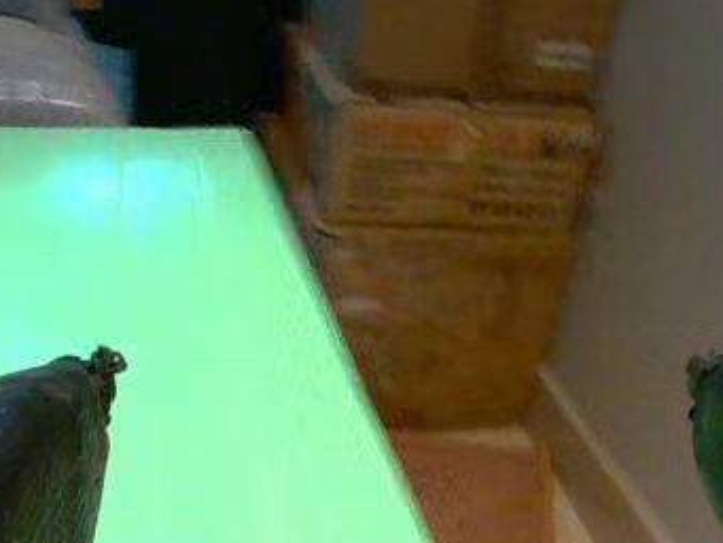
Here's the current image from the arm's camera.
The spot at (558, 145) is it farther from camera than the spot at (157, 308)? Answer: yes
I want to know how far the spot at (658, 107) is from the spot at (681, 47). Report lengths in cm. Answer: 6.4cm
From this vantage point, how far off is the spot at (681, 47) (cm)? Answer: 87.9cm
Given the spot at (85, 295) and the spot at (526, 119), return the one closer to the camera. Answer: the spot at (85, 295)
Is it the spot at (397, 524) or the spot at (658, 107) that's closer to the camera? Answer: the spot at (397, 524)
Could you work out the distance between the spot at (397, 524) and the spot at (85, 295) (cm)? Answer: 16.3cm
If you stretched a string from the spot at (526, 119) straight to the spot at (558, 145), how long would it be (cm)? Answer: 4.9cm
